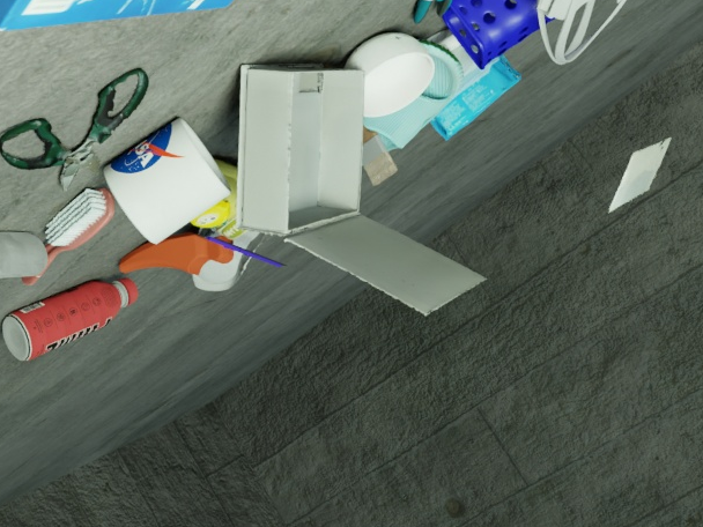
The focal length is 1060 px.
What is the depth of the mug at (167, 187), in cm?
106.2
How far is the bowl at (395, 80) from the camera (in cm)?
119.7
